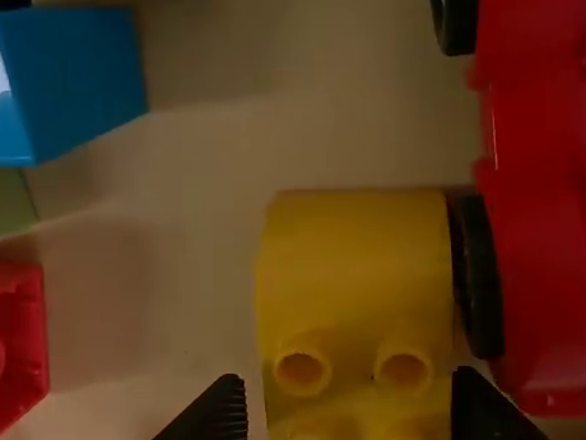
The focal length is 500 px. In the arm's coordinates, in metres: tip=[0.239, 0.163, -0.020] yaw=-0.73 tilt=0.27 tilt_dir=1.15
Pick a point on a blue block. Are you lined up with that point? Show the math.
Blue block: pixel (73, 80)
Where the gripper would land: (348, 398)
Gap right in the picture ~ -0.040 m
Gap up in the picture ~ 0.058 m
Picture right, in the arm's axes = (cos(yaw), sin(yaw)) = (cos(-0.73), sin(-0.73)) = (0.745, -0.667)
Picture up, in the arm's axes = (-sin(yaw), cos(yaw)) = (0.667, 0.745)
Move = gap right * picture right + gap up * picture up = -0.040 * (0.745, -0.667) + 0.058 * (0.667, 0.745) = (0.009, 0.070) m
Goal = tip + move = (0.239, 0.163) + (0.009, 0.070) = (0.248, 0.233) m
Length of the move = sqrt(0.009**2 + 0.070**2) = 0.071 m
Lined up (within 0.02 m)? 0.071 >= 0.02, so no
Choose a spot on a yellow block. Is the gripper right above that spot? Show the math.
Yellow block: pixel (353, 291)
Where the gripper would land: (348, 398)
Gap right in the picture ~ 0.002 m
Gap up in the picture ~ 0.026 m
Picture right, in the arm's axes = (cos(yaw), sin(yaw)) = (cos(-0.73), sin(-0.73)) = (0.745, -0.667)
Picture up, in the arm's axes = (-sin(yaw), cos(yaw)) = (0.667, 0.745)
Move = gap right * picture right + gap up * picture up = 0.002 * (0.745, -0.667) + 0.026 * (0.667, 0.745) = (0.019, 0.018) m
Goal = tip + move = (0.239, 0.163) + (0.019, 0.018) = (0.258, 0.181) m
Length of the move = sqrt(0.019**2 + 0.018**2) = 0.026 m
Lined up (within 0.02 m)? 0.026 >= 0.02, so no
